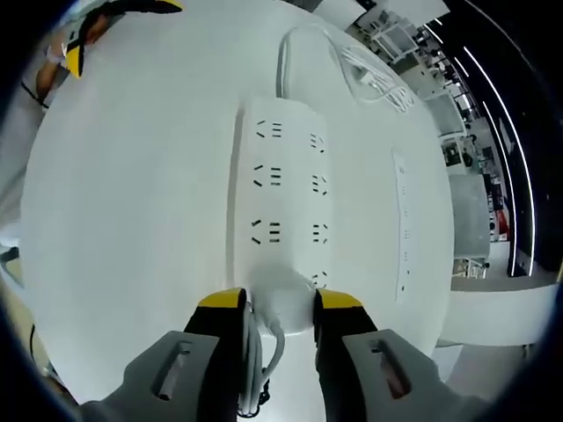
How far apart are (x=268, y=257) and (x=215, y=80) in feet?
0.659

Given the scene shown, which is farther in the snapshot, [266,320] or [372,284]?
[372,284]

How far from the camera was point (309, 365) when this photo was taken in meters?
0.175

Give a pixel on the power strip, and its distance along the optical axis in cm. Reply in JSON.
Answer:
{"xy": [279, 202], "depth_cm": 15.2}

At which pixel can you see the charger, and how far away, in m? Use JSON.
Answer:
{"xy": [279, 300], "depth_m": 0.098}

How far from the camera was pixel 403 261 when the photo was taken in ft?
0.946

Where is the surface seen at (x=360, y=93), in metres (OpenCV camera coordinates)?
(0.158, -0.231, 0.292)

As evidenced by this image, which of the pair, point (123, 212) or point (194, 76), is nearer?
point (123, 212)

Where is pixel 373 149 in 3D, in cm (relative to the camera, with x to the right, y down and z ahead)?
(15.7, -10.4, 27.7)

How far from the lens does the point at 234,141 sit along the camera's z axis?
0.567 feet

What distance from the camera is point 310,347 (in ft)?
0.596

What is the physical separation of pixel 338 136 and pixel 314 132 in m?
0.078

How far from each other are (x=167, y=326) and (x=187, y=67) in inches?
11.09

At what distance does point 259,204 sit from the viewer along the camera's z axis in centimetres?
14.7

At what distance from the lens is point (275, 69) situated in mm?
208

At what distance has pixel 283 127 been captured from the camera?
16.6cm

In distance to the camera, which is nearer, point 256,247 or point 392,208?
point 256,247

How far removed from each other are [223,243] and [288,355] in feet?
0.496

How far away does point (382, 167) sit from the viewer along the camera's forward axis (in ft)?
0.925
